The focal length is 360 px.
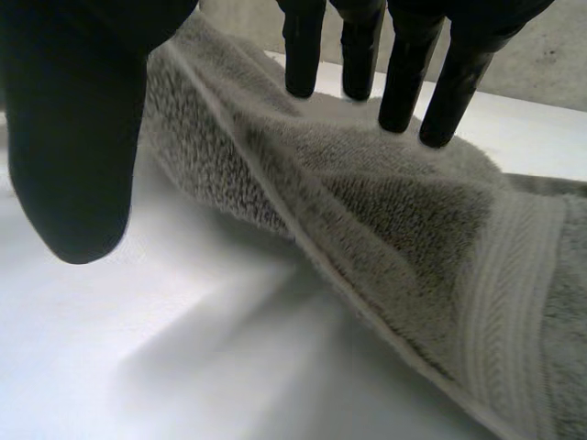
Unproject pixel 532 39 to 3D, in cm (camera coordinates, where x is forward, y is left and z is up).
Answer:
(57.8, -39.1, 28.7)

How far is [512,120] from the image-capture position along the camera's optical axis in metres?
0.557

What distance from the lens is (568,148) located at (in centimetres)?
49.5

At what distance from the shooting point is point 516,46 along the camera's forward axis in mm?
592

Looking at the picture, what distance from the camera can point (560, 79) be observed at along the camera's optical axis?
1.899 ft

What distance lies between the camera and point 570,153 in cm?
48.7

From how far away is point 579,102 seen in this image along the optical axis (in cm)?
57.8

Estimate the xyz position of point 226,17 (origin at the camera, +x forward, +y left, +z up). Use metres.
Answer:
(0.896, 0.160, 0.497)

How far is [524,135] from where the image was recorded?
1.717ft

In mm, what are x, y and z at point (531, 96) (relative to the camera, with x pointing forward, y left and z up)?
(610, -411, 205)

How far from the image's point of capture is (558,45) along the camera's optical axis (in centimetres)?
56.4

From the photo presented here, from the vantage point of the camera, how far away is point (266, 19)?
833 mm
